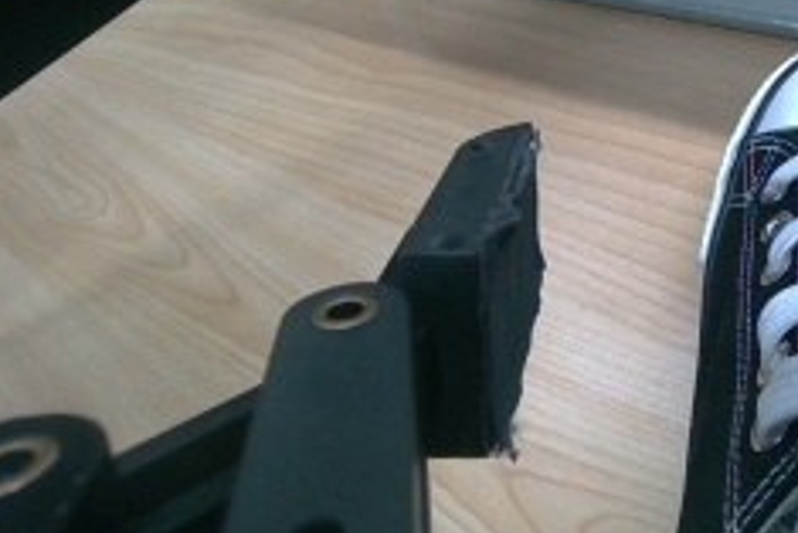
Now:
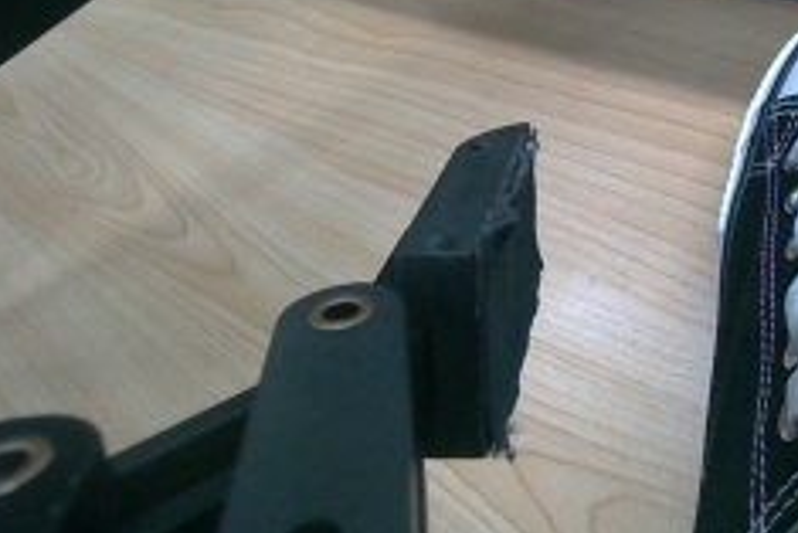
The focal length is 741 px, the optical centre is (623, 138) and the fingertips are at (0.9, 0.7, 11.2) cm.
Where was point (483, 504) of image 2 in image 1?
[478, 523]
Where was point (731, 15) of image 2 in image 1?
[714, 52]
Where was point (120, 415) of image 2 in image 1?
[122, 436]
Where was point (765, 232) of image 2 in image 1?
[742, 260]
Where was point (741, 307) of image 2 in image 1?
[721, 330]
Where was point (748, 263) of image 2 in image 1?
[728, 288]
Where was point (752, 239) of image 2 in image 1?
[732, 265]
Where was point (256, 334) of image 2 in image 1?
[256, 361]
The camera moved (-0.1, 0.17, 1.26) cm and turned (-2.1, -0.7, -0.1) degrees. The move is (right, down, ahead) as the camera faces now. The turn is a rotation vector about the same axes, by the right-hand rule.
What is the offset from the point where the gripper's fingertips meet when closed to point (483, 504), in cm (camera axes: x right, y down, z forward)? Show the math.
In image 1: (478, 523)
Lens distortion: small
Corrected for the turn = (478, 523) rotated by (2.1, 0.7, 0.1) degrees = (489, 488)
Disparity in y = 488 - 504 = -16 px
Pixels from centre = 488 - 138 = 350 px
Depth = (focal length · move down - pixels from centre · move ahead) / disparity = (741 · 0.17 - 350 · 1.26) / (-16) = (125.97 - 441) / (-16) = -315.03 / (-16) = 19.7 cm
Right of the camera = (x - centre x) · depth / focal length = (483 - 623) · 19.7 / 741 = -3.7 cm
Down from the camera = (y - centre y) · depth / focal length = (504 - 138) · 19.7 / 741 = 9.7 cm
Offset = (right, down, depth) - fingertips = (-3.7, 9.7, 19.7) - (0.9, 0.7, 11.2) = (-4.6, 9.0, 8.5) cm
Would the fingertips close on that exact spot? no
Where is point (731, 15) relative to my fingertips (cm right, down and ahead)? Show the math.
In image 1: (714, 52)
Lens distortion: small
Corrected for the turn = (714, 52) rotated by (2.1, 0.7, 0.1) degrees = (724, 24)
Disparity in y = 24 - 15 = 9 px, too small to triangulate
Estimated depth ≈ 30.0 cm
Right of the camera = (x - centre x) · depth / focal length = (731 - 623) · 30.0 / 741 = 4.4 cm
Down from the camera = (y - centre y) · depth / focal length = (15 - 138) · 30.0 / 741 = -5.0 cm
Offset = (right, down, depth) - fingertips = (4.4, -5.0, 30.0) - (0.9, 0.7, 11.2) = (3.5, -5.7, 18.8) cm
Would the fingertips close on that exact spot? no
